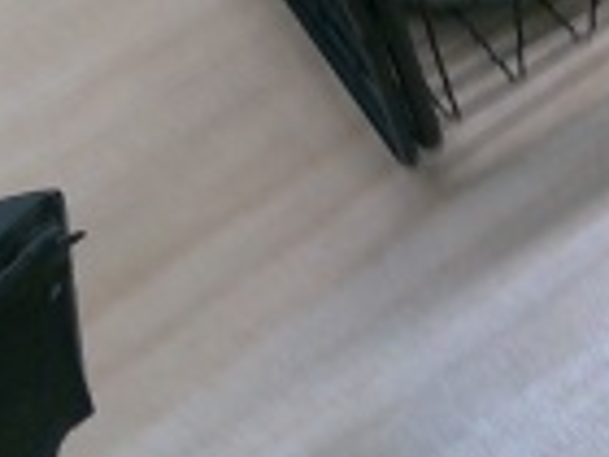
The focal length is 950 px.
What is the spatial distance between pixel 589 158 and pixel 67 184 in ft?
0.306

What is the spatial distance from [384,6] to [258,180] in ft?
0.199

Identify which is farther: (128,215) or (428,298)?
(128,215)

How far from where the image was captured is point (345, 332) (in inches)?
5.98

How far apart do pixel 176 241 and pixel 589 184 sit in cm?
7.1

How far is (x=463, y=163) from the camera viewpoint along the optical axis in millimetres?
158

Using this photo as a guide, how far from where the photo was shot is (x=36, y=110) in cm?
18.6

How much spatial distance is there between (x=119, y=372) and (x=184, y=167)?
38 millimetres

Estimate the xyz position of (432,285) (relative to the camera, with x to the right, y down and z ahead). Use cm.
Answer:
(2.1, 0.9, 15.1)

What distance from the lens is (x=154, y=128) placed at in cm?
17.7

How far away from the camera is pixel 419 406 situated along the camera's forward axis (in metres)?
0.144

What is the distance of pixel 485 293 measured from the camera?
148 millimetres

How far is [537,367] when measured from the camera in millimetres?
141

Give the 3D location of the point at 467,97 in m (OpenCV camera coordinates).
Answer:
(0.029, -0.023, 0.163)

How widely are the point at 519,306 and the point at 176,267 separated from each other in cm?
5.9

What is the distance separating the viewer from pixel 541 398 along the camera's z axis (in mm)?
140

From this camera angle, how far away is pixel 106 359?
161 millimetres

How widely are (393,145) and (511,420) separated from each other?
0.154 ft

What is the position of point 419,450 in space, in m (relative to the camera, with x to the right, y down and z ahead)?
(0.018, 0.033, 0.142)
